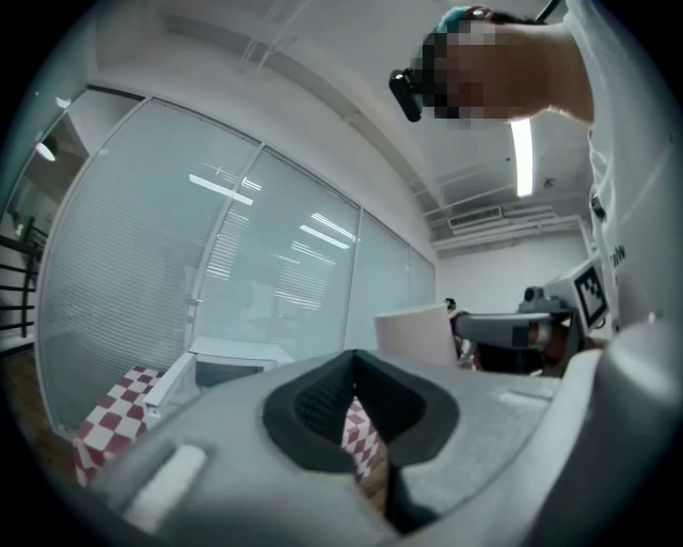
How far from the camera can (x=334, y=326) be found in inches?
53.32

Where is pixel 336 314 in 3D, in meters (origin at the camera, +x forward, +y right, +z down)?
(1.389, -0.058, 0.384)

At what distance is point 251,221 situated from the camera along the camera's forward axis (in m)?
1.016

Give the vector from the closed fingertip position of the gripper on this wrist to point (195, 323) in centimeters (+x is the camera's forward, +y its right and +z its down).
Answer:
(60.2, -85.6, 24.7)

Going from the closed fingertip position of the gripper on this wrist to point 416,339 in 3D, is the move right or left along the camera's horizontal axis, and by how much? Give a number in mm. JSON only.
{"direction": "right", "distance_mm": 58}

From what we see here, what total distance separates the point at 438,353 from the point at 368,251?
1.707 meters

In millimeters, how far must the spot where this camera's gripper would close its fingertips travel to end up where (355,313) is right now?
1476

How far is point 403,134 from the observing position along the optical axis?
1.952 meters

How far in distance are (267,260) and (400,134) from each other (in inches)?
104.00

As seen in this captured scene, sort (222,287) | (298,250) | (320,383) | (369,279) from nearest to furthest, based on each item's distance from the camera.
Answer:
1. (320,383)
2. (222,287)
3. (298,250)
4. (369,279)

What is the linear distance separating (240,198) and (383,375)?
1.305 m

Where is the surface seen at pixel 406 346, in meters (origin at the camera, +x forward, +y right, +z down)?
(0.134, 0.057, 0.069)

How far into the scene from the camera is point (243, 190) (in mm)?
994

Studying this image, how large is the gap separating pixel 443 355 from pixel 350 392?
0.095m

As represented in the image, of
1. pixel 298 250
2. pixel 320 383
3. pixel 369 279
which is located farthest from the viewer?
pixel 369 279

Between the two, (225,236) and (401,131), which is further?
(401,131)

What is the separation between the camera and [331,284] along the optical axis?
4.570 ft

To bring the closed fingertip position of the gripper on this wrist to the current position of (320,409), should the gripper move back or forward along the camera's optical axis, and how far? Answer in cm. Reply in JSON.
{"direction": "back", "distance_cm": 4.3}

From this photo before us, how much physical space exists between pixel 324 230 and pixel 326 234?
0.041 m

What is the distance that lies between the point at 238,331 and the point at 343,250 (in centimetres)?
110.2

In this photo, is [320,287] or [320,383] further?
[320,287]

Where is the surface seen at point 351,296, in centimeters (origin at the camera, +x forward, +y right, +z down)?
(153.3, 8.1, 24.5)

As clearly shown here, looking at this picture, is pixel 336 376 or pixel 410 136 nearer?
pixel 336 376

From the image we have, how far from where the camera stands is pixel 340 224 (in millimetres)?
1575

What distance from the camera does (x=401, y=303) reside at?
213.5 cm

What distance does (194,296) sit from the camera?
73.0 cm

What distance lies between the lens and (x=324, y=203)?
1474 mm
